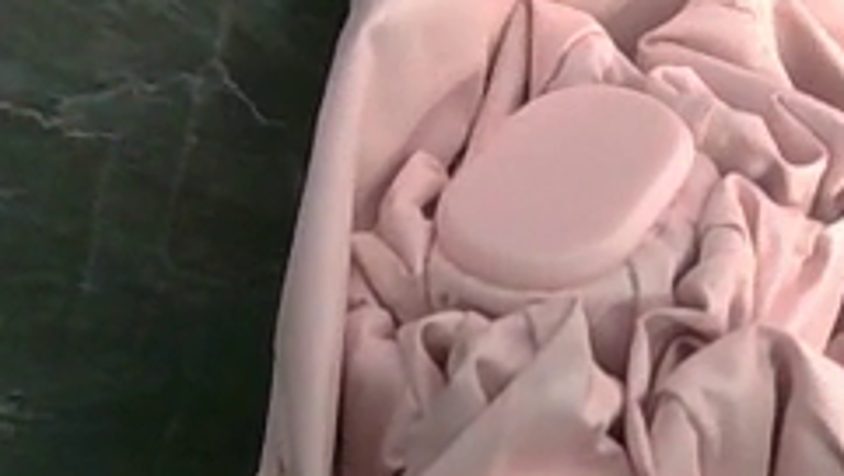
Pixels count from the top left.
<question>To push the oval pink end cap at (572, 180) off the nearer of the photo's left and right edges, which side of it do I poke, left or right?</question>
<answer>left</answer>
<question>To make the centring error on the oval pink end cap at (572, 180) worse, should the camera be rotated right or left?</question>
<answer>left</answer>
